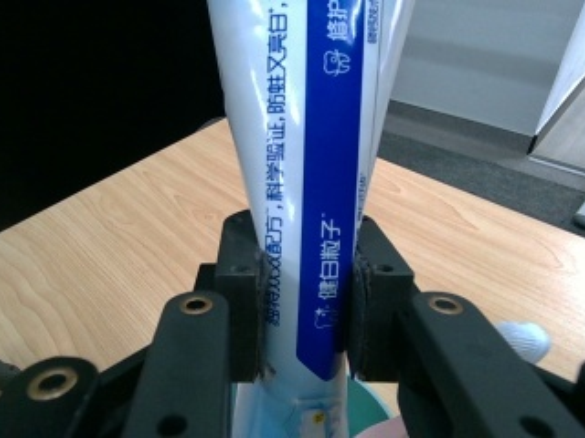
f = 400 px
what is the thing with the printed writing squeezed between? the two black gripper fingers
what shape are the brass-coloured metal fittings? round, like rings
Distance of point [128, 192] from the lens? Round it. 46 centimeters
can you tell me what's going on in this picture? a black gripper is holding a white and blue toothpaste tube with chinese writing on it, over a light wood table.
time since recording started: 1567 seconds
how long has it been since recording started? it's been 1567 seconds since recording started.
What's the depth to the toothpaste tube @ [313, 183]? Round it. 8 centimeters
